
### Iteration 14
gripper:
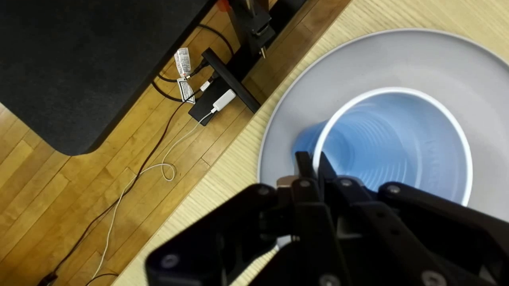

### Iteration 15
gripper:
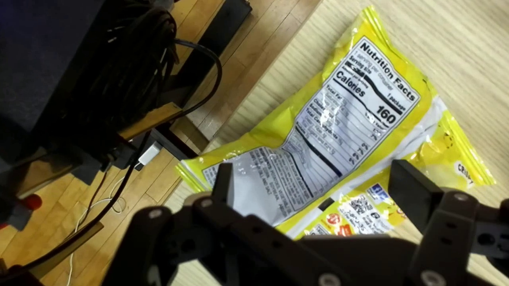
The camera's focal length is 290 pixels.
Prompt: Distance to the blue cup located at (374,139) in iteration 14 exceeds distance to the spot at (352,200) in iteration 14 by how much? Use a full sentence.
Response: Compared with the spot at (352,200) in iteration 14, the blue cup located at (374,139) in iteration 14 is farther from the lens by 11.1cm.


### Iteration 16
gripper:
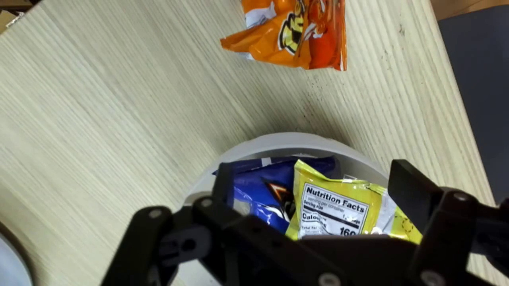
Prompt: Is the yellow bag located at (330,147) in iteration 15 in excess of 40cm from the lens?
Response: No

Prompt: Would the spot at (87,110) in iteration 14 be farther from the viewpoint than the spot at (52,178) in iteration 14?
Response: No

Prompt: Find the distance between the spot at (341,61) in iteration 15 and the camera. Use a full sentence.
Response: The spot at (341,61) in iteration 15 is at a depth of 16.3cm.

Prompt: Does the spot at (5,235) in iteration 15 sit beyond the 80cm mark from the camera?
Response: Yes

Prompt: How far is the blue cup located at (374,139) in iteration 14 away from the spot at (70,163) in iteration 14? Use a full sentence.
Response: From the blue cup located at (374,139) in iteration 14 to the spot at (70,163) in iteration 14 it is 110.1cm.

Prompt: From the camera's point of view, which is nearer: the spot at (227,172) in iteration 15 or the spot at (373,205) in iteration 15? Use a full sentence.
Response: From the camera's viewpoint, the closer of the spot at (227,172) in iteration 15 and the spot at (373,205) in iteration 15 is the spot at (227,172) in iteration 15.

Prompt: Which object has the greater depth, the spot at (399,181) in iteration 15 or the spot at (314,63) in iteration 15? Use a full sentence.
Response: Of the spot at (399,181) in iteration 15 and the spot at (314,63) in iteration 15, the one sitting further away is the spot at (314,63) in iteration 15.

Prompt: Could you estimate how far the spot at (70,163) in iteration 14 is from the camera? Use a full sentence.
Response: In camera coordinates, the spot at (70,163) in iteration 14 has a depth of 102.9cm.

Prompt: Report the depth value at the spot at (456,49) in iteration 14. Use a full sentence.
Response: The camera sees the spot at (456,49) in iteration 14 at a depth of 26.0cm.

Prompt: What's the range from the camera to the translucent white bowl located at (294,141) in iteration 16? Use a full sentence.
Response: The range from the camera to the translucent white bowl located at (294,141) in iteration 16 is 22.0cm.

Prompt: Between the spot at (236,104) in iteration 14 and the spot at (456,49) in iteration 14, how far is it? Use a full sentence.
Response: From the spot at (456,49) in iteration 14 to the spot at (236,104) in iteration 14 it is 75.5cm.

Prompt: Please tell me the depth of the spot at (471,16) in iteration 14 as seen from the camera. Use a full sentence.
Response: The estimated depth of the spot at (471,16) in iteration 14 from the camera is 26.7cm.

